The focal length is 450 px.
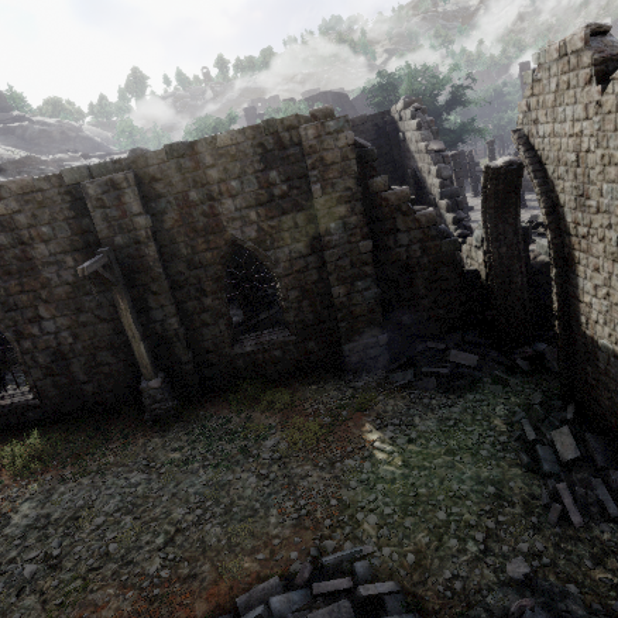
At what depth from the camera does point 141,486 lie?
10.4 m

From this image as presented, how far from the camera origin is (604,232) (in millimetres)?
6963

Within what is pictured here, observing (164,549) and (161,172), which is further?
(161,172)

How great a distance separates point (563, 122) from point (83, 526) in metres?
11.7

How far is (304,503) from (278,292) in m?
5.93

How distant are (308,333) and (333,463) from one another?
4.35 metres

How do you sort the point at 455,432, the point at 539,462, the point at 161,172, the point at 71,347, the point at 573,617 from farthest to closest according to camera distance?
1. the point at 71,347
2. the point at 161,172
3. the point at 455,432
4. the point at 539,462
5. the point at 573,617

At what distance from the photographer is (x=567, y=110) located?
7.08 metres

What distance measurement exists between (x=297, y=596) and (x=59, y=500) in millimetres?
6073

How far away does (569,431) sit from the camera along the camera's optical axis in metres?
8.68

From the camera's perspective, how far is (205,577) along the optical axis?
8.03 metres

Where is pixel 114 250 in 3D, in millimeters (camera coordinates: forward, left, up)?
(12042, 4976, 1558)

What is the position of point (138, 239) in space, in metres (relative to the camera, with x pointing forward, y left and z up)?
(11.95, 4.35, 1.84)

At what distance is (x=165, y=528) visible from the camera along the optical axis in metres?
9.12

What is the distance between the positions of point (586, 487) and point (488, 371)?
4.23 metres

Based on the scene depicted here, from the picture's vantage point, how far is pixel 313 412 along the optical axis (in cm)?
1176

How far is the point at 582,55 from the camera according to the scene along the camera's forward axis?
6.37m

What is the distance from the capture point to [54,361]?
43.9 feet

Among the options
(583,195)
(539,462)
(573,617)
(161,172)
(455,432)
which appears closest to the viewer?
(573,617)

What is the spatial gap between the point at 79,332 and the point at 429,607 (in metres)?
10.9

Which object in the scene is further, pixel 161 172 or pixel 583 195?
pixel 161 172

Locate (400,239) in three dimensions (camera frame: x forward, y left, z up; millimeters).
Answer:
(12477, -2596, 1993)

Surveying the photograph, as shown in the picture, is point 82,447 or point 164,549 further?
point 82,447
